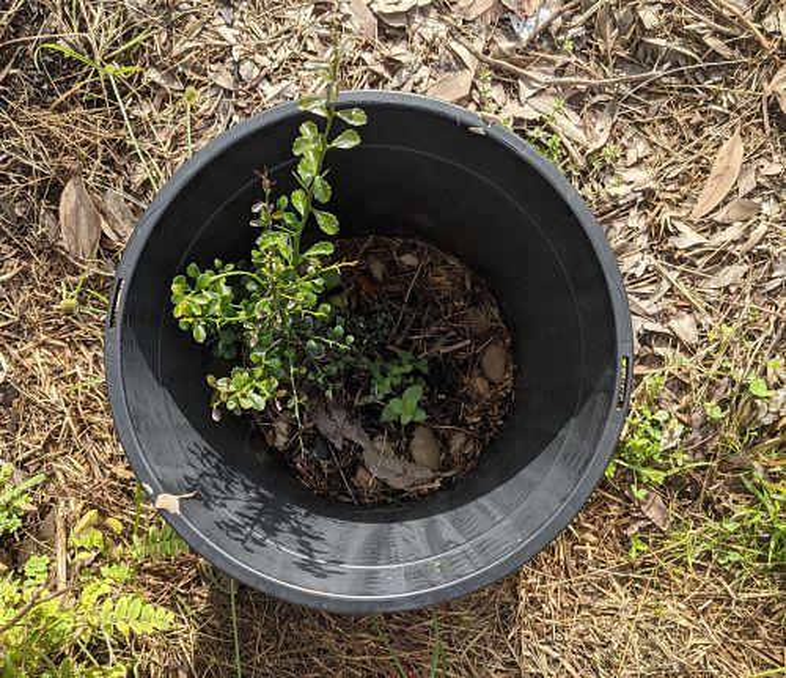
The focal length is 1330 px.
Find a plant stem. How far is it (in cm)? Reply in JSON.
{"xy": [323, 147], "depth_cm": 81.9}
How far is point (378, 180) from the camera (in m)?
0.976
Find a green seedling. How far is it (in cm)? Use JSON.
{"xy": [279, 279], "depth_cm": 87.5}
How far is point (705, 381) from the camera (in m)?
1.088
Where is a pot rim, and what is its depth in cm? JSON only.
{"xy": [514, 552], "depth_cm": 86.0}
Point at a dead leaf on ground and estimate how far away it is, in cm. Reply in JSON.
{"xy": [356, 433], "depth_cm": 105.2}
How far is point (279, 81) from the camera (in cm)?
107.9
